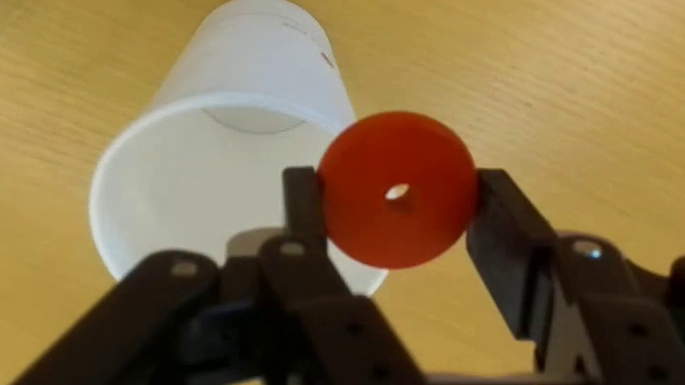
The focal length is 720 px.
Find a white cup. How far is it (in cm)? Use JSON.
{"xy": [258, 63], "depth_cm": 20.9}
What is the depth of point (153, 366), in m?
0.101
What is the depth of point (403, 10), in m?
0.288
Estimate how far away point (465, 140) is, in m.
0.319
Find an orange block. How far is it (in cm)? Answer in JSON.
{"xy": [396, 155], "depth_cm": 16.0}
